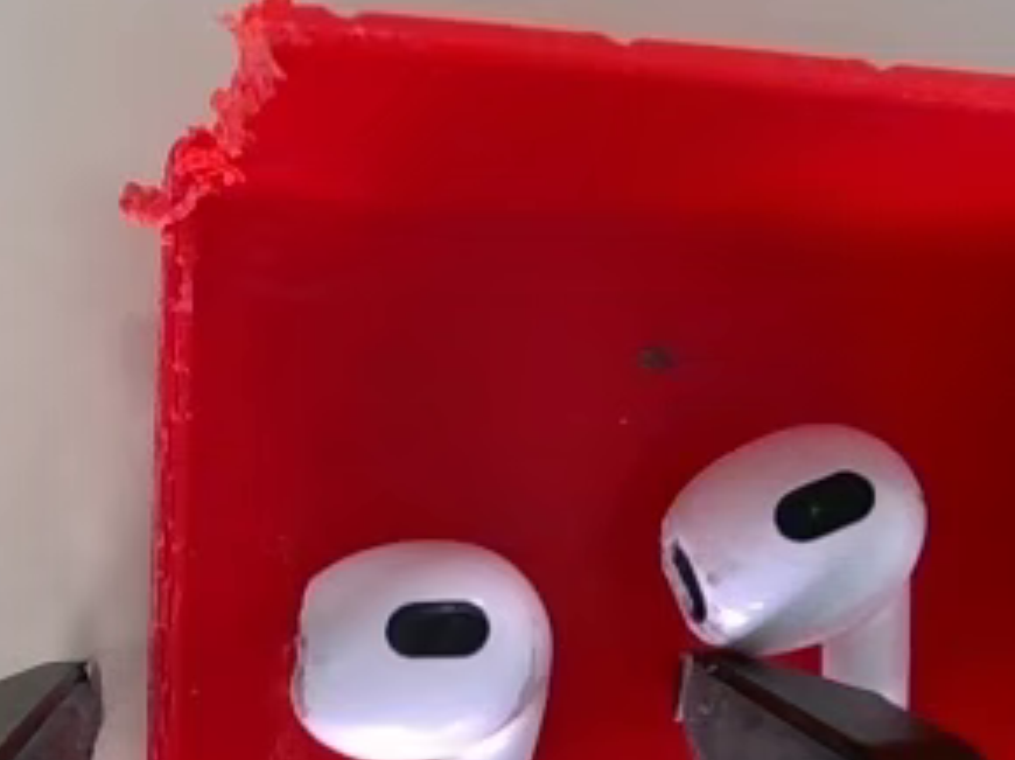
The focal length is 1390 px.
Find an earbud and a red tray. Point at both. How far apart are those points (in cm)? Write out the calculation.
Earbud: pixel (789, 541), depth ≈ 10.2 cm
Red tray: pixel (495, 278), depth ≈ 11.0 cm
Difference across the image ≈ 3.0 cm
Depth difference = 11.0 − 10.2 = 0.8 cm
Straight-line distance = √(difference across the image² + depth difference²) = √(3.0² + 0.8²) = 3.1 cm
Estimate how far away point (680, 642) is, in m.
0.116
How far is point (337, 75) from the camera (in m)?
0.081
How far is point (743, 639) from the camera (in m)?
0.105
